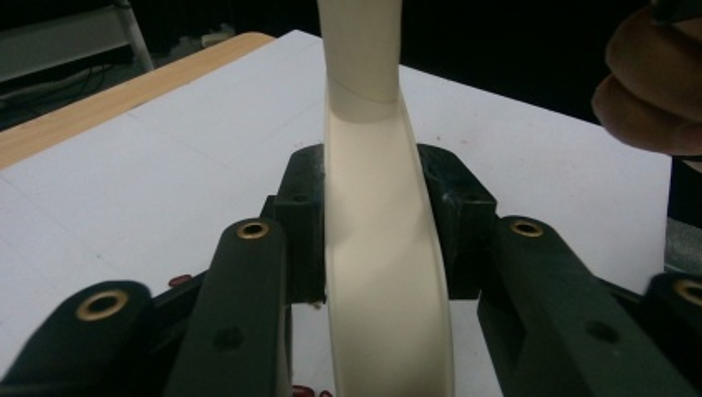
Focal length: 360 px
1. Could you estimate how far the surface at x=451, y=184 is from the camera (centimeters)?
It's 9.1 centimeters away.
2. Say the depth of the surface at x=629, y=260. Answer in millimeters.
Roughly 271 millimeters from the viewpoint.
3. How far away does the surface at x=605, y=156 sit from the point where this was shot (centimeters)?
It's 36.2 centimeters away.
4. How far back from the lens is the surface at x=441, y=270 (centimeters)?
About 8.0 centimeters from the camera.
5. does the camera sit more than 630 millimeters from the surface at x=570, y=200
No
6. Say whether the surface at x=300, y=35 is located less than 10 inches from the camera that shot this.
No
